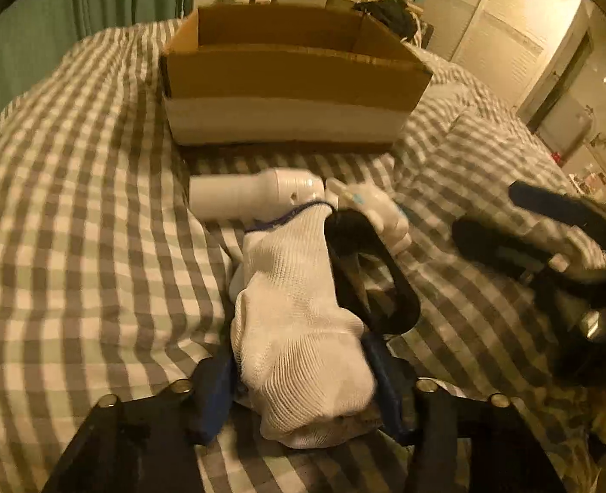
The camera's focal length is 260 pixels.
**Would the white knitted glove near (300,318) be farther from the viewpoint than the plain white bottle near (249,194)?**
No.

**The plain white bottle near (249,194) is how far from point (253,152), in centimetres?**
~7.7 centimetres.

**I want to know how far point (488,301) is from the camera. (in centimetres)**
~12.8 centimetres.

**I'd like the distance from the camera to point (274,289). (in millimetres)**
~108 millimetres.

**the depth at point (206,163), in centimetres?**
~22.1 centimetres.

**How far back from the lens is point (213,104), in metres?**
~0.171 metres.

